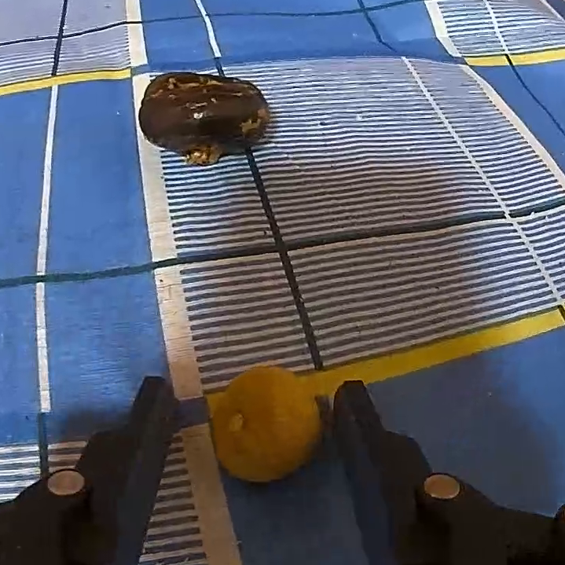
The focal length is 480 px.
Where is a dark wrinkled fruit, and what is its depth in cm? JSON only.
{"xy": [200, 116], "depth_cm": 15.0}
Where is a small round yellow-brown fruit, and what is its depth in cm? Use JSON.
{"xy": [265, 422], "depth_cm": 10.6}
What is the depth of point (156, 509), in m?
0.105
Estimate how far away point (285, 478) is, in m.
0.111
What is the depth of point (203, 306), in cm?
13.9
